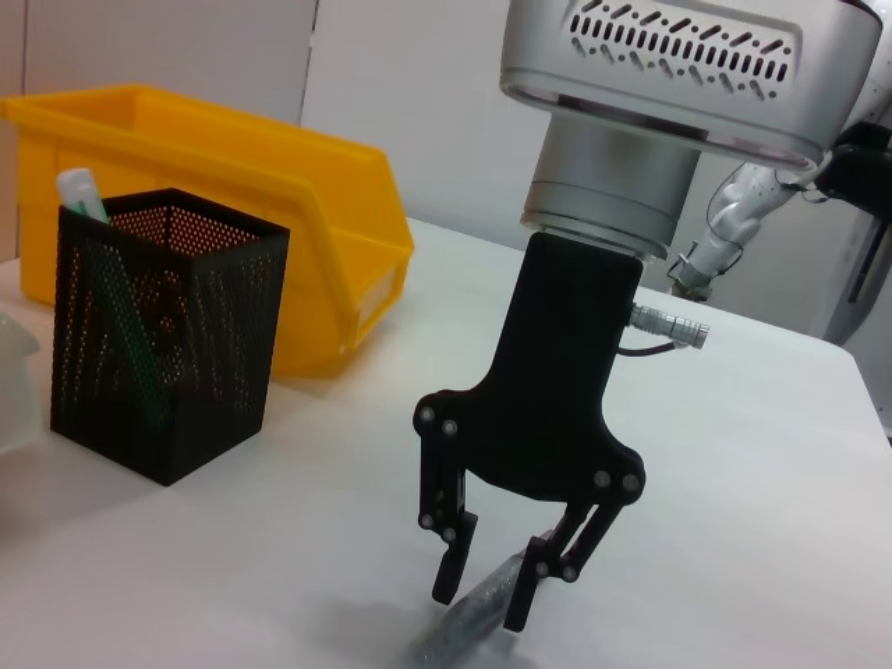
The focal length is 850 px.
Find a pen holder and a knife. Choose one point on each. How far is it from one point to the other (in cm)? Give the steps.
Pen holder: at (167, 335), depth: about 35.9 cm
Knife: at (474, 620), depth: about 33.4 cm
Difference across the image: about 17.0 cm
Depth difference = 35.9 - 33.4 = 2.5 cm
Straight-line distance = sqrt(difference across the image^2 + depth difference^2) = sqrt(17.0^2 + 2.5^2) = 17.2 cm
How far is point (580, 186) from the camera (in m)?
0.270
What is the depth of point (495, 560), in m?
0.388
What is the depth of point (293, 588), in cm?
34.3
